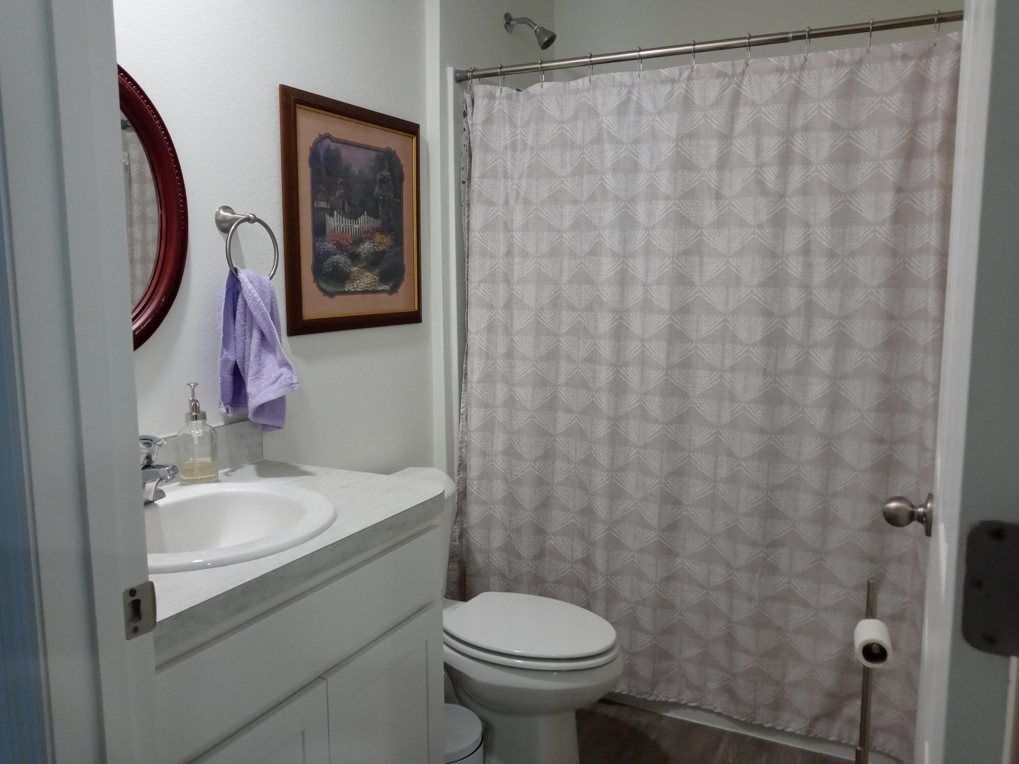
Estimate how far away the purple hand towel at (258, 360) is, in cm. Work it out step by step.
Opposite edges: (261, 275), (261, 429)
Physical span ≈ 35.2 cm
Span in the image = 429 − 275 = 154 px
Focal length ≈ 820 px
Depth = focal length × physical span ÷ span in the image = 820 × 35.2 ÷ 154 = 187.4 cm
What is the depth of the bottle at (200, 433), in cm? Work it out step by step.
Opposite edges: (193, 383), (198, 483)
Physical span ≈ 21.3 cm
Span in the image = √((198 − 193)² + (483 − 383)²) = 100 px
Depth = focal length × physical span ÷ span in the image = 820 × 21.3 ÷ 100 = 174.7 cm
